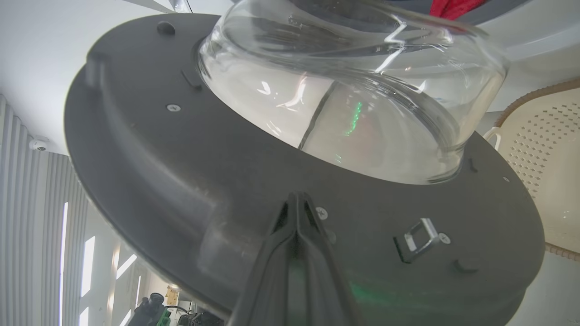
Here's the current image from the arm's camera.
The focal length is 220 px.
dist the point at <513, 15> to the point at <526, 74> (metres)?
0.13

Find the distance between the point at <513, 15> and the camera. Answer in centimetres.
26

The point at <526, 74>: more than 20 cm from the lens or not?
yes

